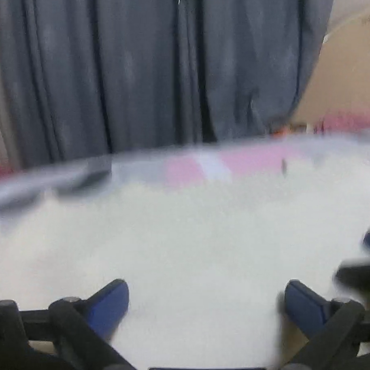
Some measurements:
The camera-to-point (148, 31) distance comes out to one hundred three centimetres.
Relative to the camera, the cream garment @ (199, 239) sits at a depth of twenty-one centimetres.
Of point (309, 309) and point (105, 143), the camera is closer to point (309, 309).
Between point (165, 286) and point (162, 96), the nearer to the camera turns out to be point (165, 286).
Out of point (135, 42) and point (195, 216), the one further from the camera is point (135, 42).
